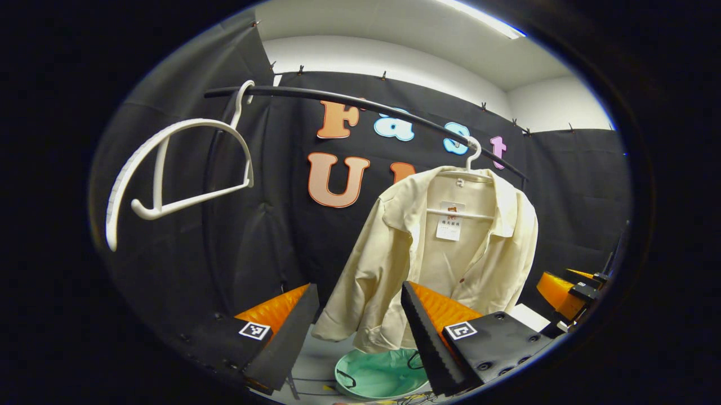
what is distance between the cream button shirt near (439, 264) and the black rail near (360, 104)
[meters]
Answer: 0.416 m
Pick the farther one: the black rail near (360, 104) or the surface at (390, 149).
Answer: the surface at (390, 149)
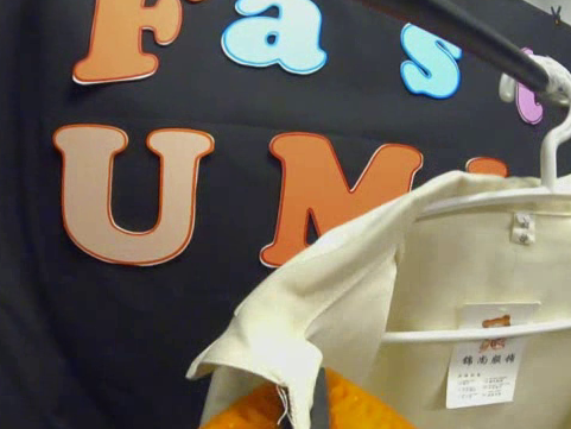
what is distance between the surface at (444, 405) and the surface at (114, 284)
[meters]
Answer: 0.786 m
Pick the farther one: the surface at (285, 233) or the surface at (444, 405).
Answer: the surface at (285, 233)
